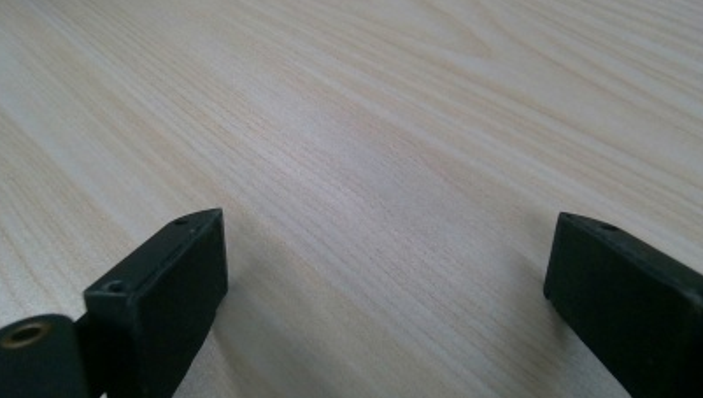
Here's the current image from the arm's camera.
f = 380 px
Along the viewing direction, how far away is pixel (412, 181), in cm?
11.7
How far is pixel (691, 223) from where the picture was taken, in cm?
11.0
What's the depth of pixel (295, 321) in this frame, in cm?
9.7
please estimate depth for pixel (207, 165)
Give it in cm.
11.9
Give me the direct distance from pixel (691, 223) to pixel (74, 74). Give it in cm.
21.0
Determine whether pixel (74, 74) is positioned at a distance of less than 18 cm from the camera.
yes
